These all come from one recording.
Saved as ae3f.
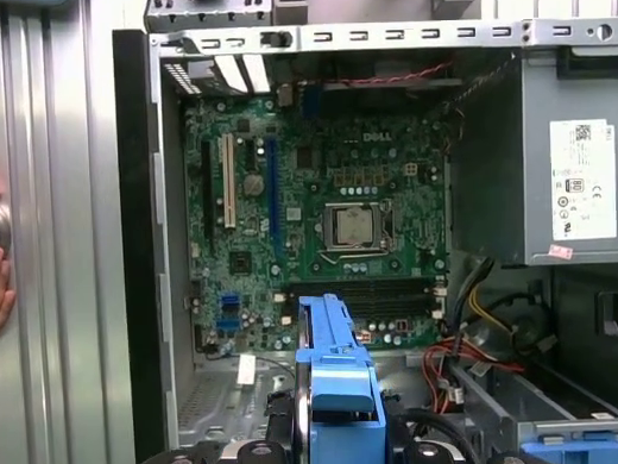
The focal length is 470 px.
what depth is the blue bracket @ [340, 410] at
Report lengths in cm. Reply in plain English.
The camera sees the blue bracket @ [340, 410] at a depth of 13.2 cm.
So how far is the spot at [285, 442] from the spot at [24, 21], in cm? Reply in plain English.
Straight-line distance, the spot at [285, 442] to the spot at [24, 21]: 49.5 cm.
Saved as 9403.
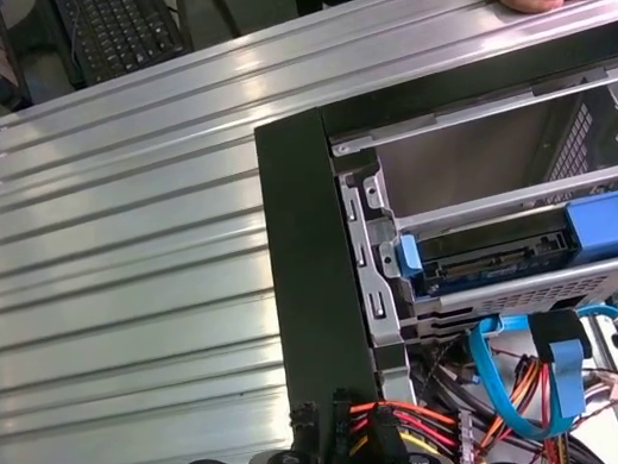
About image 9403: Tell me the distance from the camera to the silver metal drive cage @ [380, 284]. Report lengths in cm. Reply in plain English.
Relative to the camera, the silver metal drive cage @ [380, 284] sits at a depth of 20.0 cm.
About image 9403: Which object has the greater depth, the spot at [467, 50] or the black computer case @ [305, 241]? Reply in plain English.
Between the spot at [467, 50] and the black computer case @ [305, 241], the one lying at greater depth is the spot at [467, 50].
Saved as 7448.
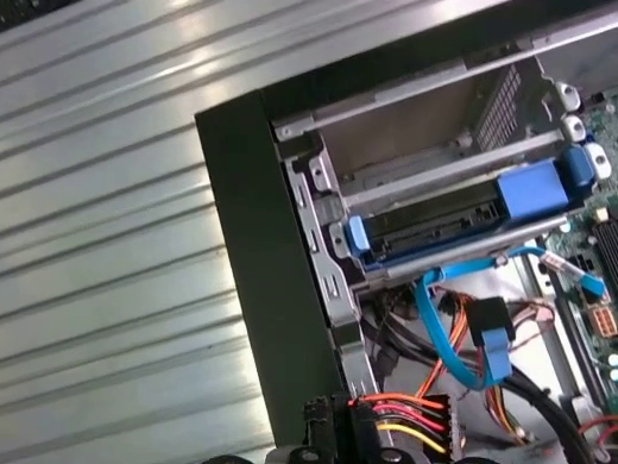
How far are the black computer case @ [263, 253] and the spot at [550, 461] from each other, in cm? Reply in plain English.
The actual distance between the black computer case @ [263, 253] and the spot at [550, 461] is close to 22.0 cm.
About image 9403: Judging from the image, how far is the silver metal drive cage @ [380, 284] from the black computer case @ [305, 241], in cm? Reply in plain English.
Going straight from the silver metal drive cage @ [380, 284] to the black computer case @ [305, 241] covers 3.8 cm.
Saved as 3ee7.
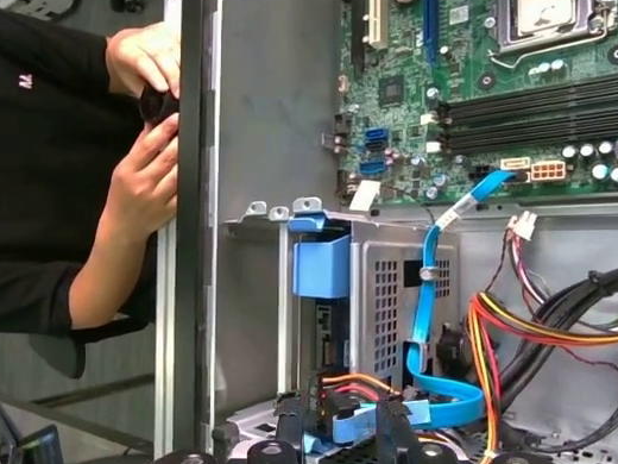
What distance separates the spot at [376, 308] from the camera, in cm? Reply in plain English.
The depth of the spot at [376, 308] is 24.3 cm.
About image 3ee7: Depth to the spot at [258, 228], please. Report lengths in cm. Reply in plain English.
Relative to the camera, the spot at [258, 228] sits at a depth of 30.0 cm.
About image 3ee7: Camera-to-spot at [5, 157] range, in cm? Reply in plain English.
The picture puts the spot at [5, 157] at a depth of 64.2 cm.
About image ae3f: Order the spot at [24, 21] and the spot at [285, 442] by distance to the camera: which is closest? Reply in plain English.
Of the spot at [24, 21] and the spot at [285, 442], the shallower in depth is the spot at [285, 442].
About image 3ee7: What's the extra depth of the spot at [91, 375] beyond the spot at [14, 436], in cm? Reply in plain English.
Subtracting the depth of the spot at [14, 436] from that of the spot at [91, 375] gives 97.4 cm.
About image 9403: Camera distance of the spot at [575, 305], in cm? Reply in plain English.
Measured from the camera, the spot at [575, 305] is 26.9 cm away.
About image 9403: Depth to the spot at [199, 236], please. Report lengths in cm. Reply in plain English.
Looking through the camera, the spot at [199, 236] is about 43.8 cm away.
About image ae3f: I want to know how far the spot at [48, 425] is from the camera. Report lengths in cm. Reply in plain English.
Relative to the camera, the spot at [48, 425] sits at a depth of 46.5 cm.
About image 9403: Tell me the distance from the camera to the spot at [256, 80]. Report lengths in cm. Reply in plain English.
In camera coordinates, the spot at [256, 80] has a depth of 48.9 cm.
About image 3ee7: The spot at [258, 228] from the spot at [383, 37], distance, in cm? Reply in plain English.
The actual distance between the spot at [258, 228] and the spot at [383, 37] is close to 18.3 cm.
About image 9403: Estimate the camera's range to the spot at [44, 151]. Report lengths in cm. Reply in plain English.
Along the camera's viewing axis, the spot at [44, 151] is 53.1 cm out.
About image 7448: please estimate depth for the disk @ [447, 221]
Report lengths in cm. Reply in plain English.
Along the camera's viewing axis, the disk @ [447, 221] is 22.6 cm out.
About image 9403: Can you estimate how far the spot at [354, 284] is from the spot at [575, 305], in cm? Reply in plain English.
The Euclidean distance from the spot at [575, 305] to the spot at [354, 284] measures 15.3 cm.
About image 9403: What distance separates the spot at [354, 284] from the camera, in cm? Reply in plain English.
The distance from the camera to the spot at [354, 284] is 19.8 cm.
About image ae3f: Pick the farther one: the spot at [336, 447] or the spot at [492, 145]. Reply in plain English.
In terms of distance to the camera, between the spot at [336, 447] and the spot at [492, 145] the larger belongs to the spot at [492, 145].
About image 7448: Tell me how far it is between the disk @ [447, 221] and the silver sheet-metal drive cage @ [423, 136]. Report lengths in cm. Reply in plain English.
The actual distance between the disk @ [447, 221] and the silver sheet-metal drive cage @ [423, 136] is close to 14.9 cm.
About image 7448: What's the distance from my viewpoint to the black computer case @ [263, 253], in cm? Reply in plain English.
The black computer case @ [263, 253] appears at a camera distance of 21.8 cm.
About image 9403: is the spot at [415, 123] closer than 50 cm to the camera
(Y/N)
Y
